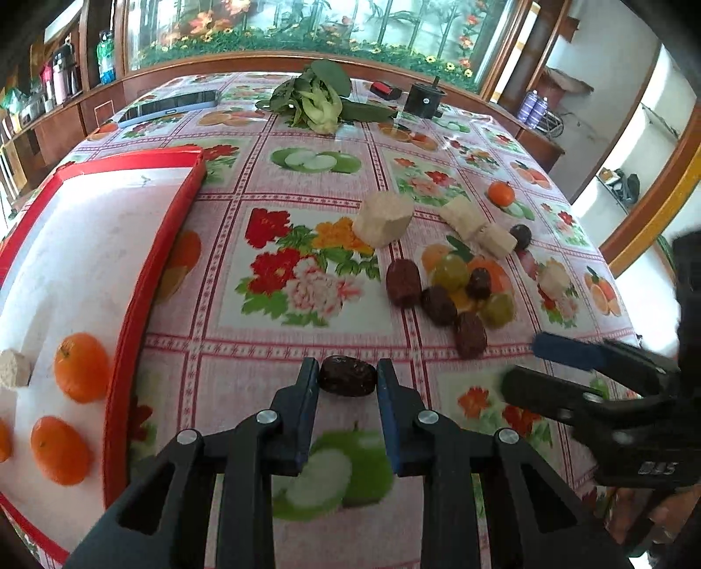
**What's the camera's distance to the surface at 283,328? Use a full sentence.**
The depth of the surface at 283,328 is 14.0 centimeters.

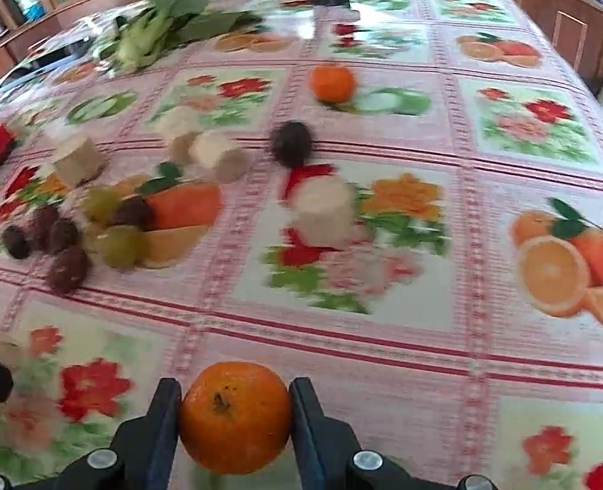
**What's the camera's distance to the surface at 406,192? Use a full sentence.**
The depth of the surface at 406,192 is 19.7 centimeters.

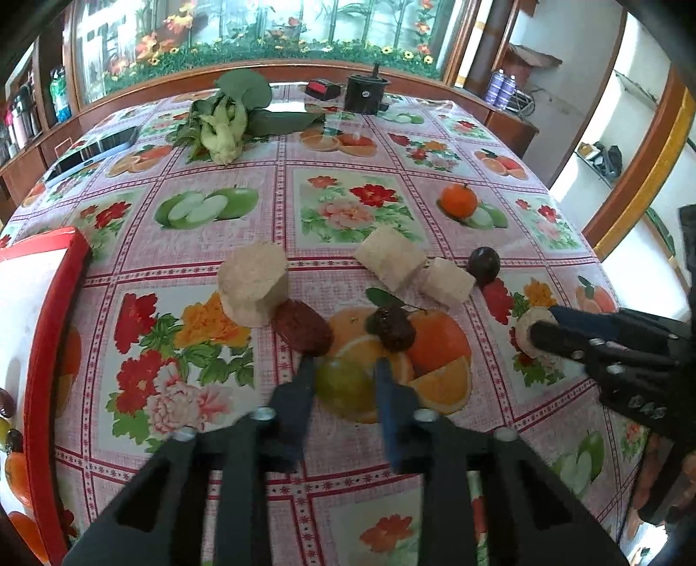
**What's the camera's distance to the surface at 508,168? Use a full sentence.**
The depth of the surface at 508,168 is 30.7 centimeters.

